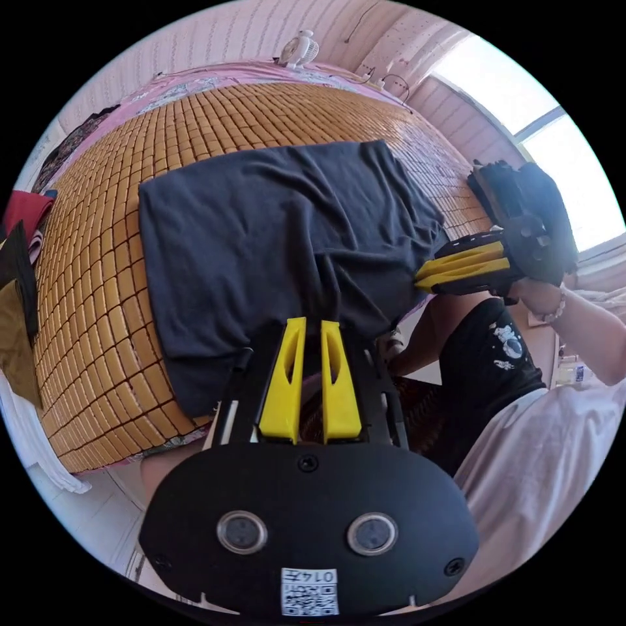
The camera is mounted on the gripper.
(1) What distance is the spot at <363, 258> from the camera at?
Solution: Its depth is about 200 millimetres.
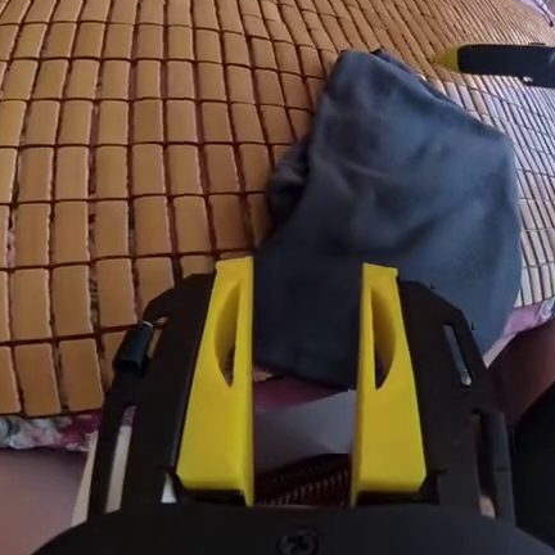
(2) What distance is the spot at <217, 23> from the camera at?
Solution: Its depth is about 254 millimetres.
